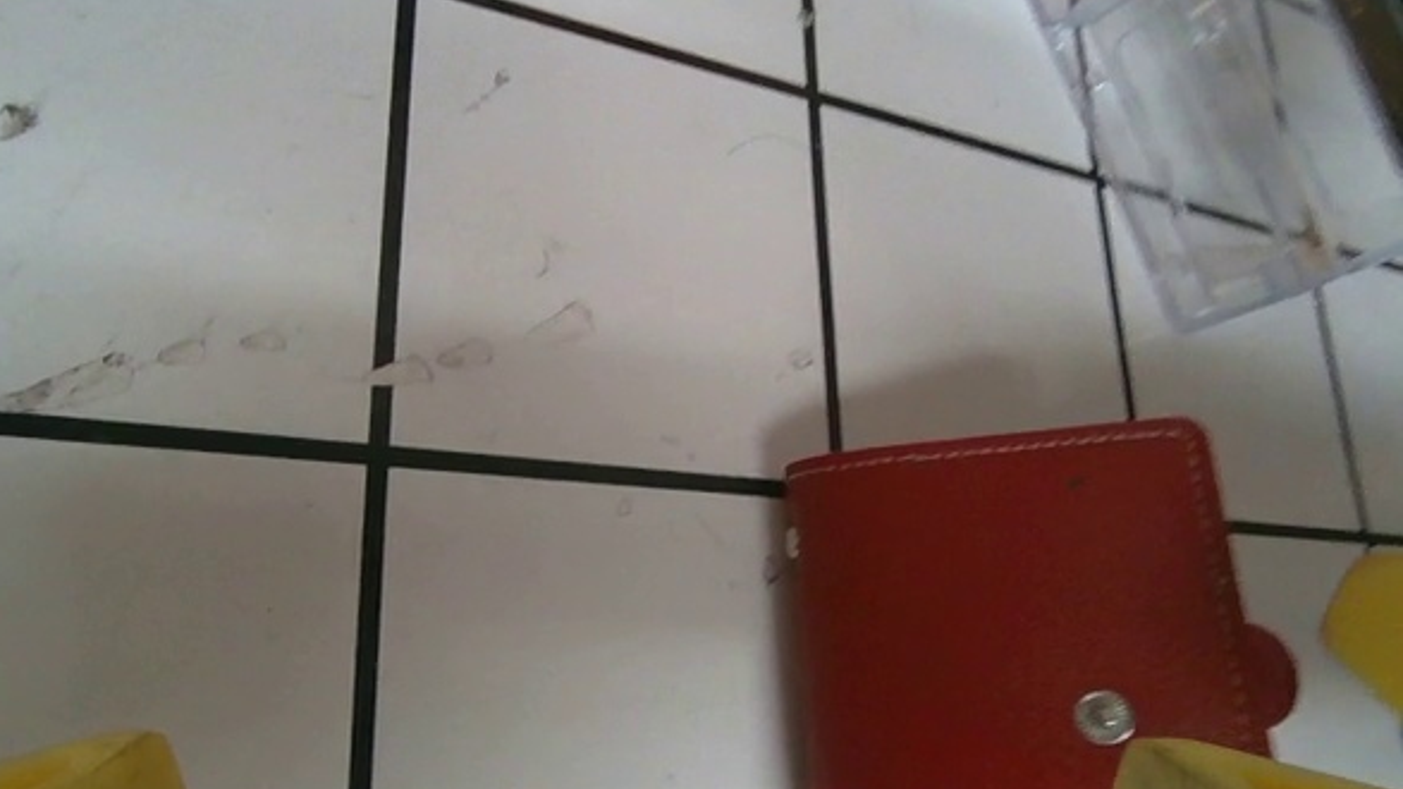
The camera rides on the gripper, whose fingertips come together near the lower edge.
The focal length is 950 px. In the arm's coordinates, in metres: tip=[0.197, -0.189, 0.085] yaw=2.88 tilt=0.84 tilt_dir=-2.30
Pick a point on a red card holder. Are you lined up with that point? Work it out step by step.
Red card holder: pixel (1016, 601)
Spot straight below the gripper: (438, 747)
Error right in the picture: about 0.096 m
Error up in the picture: about 0.025 m
Picture right, in the arm's axes = (cos(yaw), sin(yaw)) = (cos(2.88), sin(2.88)) = (-0.966, 0.259)
Picture up, in the arm's axes = (-sin(yaw), cos(yaw)) = (-0.259, -0.966)
Move = error right * picture right + error up * picture up = 0.096 * (-0.966, 0.259) + 0.025 * (-0.259, -0.966) = (-0.099, 0.001) m
Target = tip + move = (0.197, -0.189) + (-0.099, 0.001) = (0.098, -0.188) m
Length of the move = sqrt((-0.099)^2 + 0.001^2) = 0.099 m
Lined up (within 0.02 m)? 0.099 >= 0.02, so no
